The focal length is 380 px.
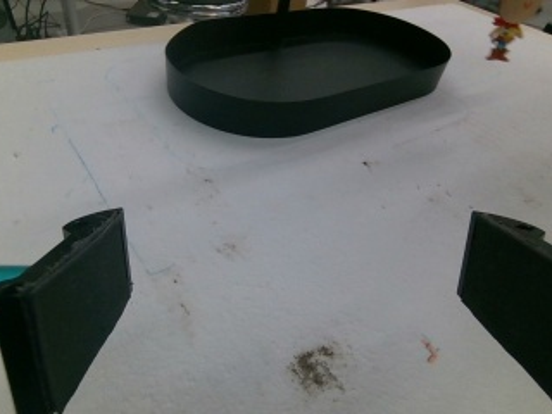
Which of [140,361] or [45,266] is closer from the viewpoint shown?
[45,266]

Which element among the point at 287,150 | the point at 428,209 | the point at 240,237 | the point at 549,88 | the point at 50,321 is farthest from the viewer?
the point at 549,88

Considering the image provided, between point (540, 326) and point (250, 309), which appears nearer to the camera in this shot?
point (540, 326)

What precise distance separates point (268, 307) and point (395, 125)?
0.222 metres

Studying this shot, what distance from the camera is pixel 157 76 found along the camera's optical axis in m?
0.329

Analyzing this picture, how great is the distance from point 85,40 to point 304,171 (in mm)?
276

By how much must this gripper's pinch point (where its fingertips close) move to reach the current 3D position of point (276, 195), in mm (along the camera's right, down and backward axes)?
(-3, -15, -125)

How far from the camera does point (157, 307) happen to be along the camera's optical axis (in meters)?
0.169

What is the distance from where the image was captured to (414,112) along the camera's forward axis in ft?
1.171

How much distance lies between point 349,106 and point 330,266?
0.516 feet

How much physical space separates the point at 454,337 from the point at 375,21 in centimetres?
37.8

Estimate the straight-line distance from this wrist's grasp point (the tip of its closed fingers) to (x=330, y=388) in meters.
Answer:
0.082

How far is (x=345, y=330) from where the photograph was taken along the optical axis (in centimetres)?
17.8

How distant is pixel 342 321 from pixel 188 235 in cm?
9.1

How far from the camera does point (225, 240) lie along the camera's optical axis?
20.5 centimetres

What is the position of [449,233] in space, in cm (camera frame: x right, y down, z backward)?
(10.8, 1.7, -24.0)

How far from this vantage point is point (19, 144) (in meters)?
0.235

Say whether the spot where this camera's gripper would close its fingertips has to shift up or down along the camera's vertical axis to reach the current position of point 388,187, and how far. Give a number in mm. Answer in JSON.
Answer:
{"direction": "up", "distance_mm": 21}

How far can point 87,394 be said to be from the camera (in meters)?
0.138

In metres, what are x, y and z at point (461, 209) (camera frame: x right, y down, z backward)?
(0.126, 0.002, -0.260)

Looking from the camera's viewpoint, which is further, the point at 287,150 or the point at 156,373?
the point at 287,150

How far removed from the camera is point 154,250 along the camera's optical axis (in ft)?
0.629

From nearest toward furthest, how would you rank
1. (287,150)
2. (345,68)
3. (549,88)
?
1. (287,150)
2. (345,68)
3. (549,88)

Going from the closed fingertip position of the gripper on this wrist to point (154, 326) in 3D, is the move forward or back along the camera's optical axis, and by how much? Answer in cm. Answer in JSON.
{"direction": "forward", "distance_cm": 4.8}

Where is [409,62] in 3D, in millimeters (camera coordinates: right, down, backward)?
(151, -163, -430)

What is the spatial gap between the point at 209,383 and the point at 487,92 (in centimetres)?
43.0

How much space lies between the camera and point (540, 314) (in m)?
0.074
